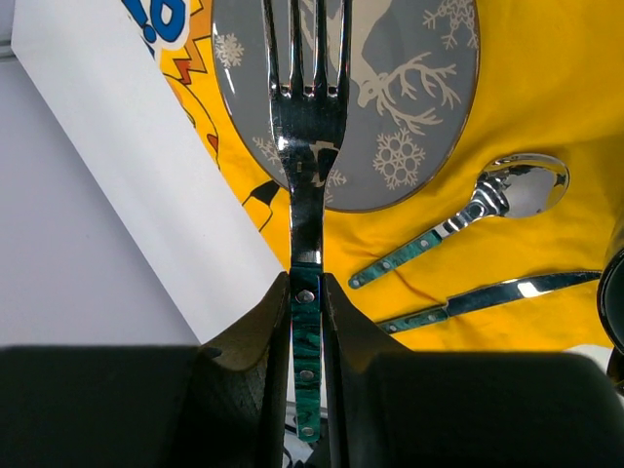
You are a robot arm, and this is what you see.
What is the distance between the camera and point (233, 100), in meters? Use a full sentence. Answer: The camera is separated from point (233, 100) by 0.327 m.
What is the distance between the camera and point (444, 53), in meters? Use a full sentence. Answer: The camera is separated from point (444, 53) by 0.215 m.
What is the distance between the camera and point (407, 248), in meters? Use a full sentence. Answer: The camera is separated from point (407, 248) by 0.301 m.
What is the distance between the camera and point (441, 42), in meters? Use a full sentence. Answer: The camera is separated from point (441, 42) by 0.214 m.
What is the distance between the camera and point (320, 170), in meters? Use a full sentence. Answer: The camera is separated from point (320, 170) by 0.120 m.
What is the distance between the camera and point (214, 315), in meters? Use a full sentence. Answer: The camera is separated from point (214, 315) by 0.612 m.
